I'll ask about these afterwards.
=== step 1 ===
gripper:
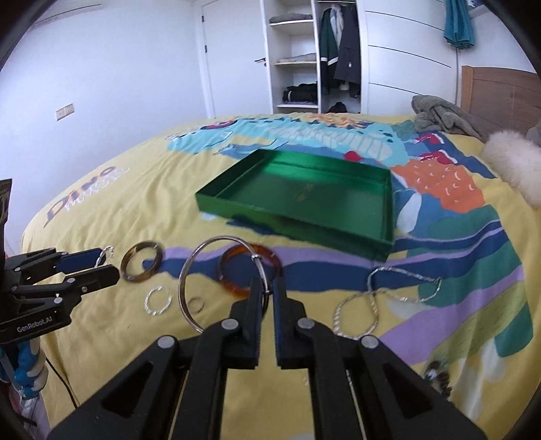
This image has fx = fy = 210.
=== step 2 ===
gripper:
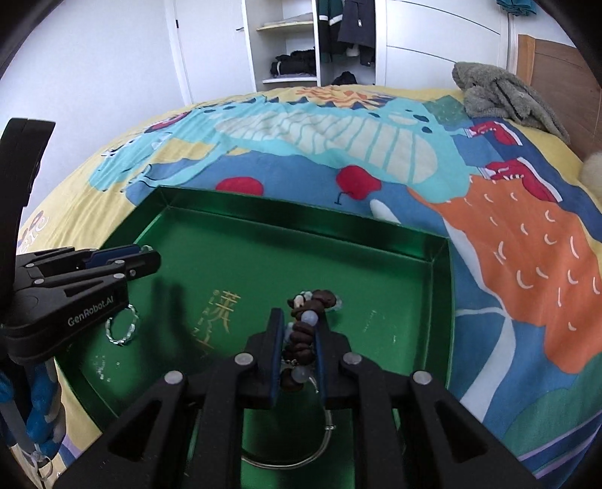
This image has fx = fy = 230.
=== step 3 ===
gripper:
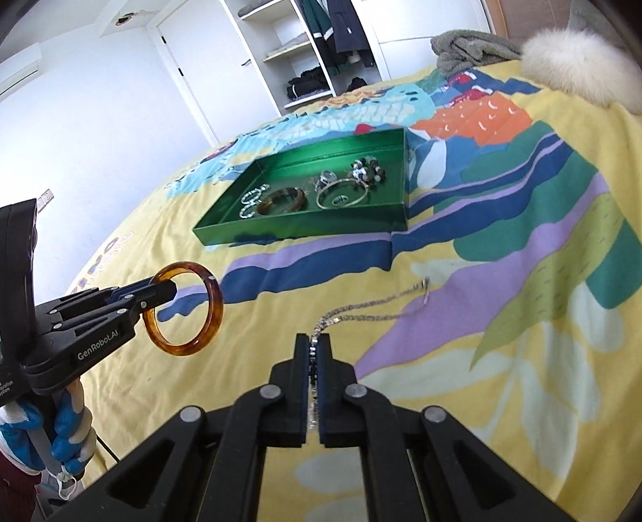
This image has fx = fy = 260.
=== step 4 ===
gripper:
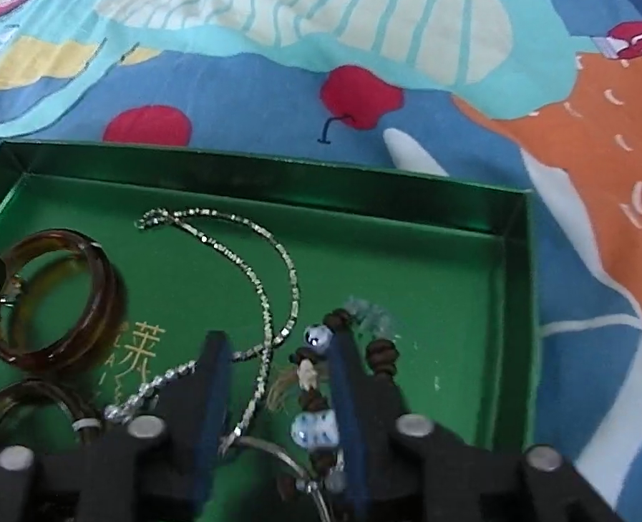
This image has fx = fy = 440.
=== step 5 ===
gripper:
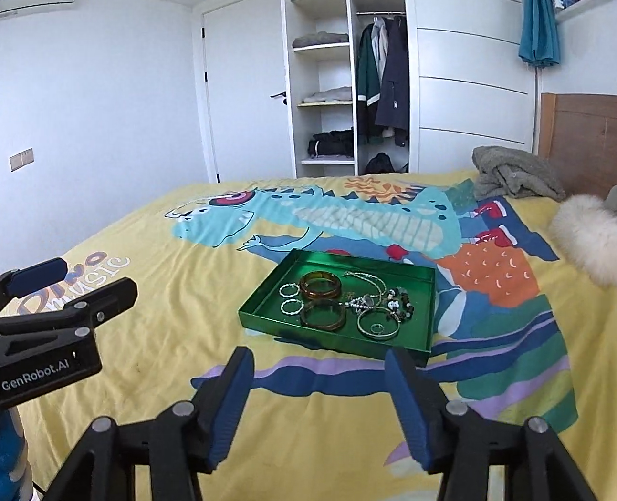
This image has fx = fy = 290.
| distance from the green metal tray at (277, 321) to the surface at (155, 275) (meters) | 0.4 |
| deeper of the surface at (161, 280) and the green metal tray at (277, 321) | surface at (161, 280) |
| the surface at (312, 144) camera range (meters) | 1.9 |
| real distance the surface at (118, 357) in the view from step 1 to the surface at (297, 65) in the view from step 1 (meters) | 2.2 |
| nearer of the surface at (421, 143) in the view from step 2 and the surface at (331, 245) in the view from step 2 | surface at (331, 245) in the view from step 2 |
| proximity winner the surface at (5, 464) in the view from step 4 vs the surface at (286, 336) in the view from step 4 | surface at (5, 464) in the view from step 4 |
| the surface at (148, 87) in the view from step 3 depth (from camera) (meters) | 1.6 |
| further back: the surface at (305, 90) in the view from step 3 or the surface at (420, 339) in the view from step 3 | surface at (305, 90) in the view from step 3 |
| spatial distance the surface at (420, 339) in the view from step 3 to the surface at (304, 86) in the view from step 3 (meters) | 1.8 |
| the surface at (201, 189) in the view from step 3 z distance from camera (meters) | 0.6 |
